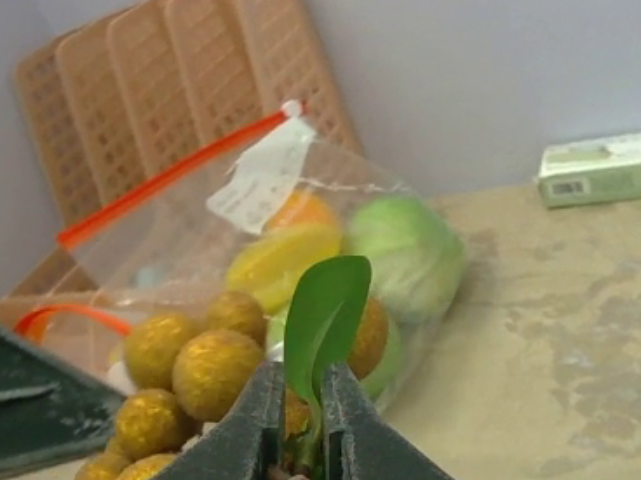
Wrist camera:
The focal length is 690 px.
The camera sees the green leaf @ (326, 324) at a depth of 15cm.
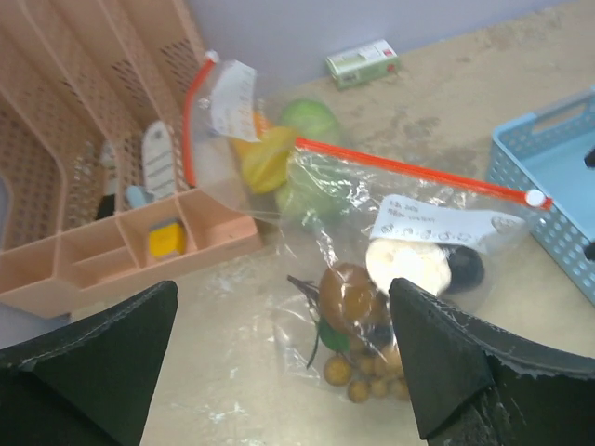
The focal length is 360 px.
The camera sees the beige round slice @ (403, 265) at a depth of 33cm.
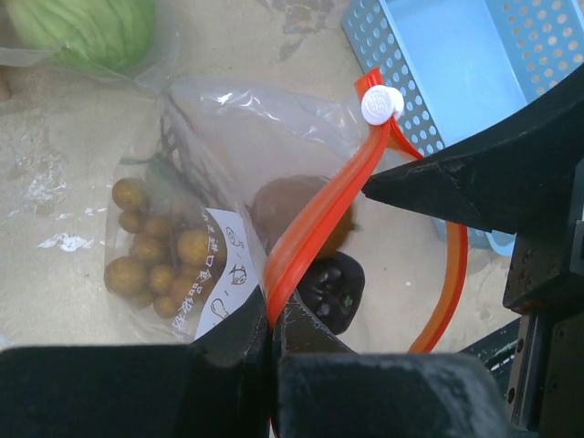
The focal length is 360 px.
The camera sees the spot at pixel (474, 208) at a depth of 16cm.
